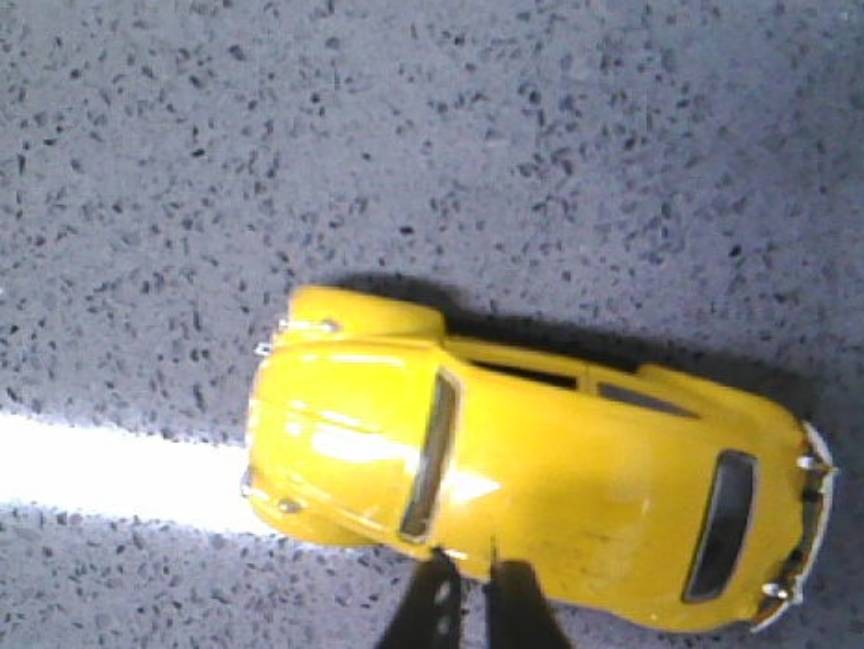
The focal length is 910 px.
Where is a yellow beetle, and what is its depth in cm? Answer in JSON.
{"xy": [660, 493], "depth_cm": 14.9}
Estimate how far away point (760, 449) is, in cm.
16.1
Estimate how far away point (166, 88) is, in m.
0.187
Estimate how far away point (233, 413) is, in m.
0.190
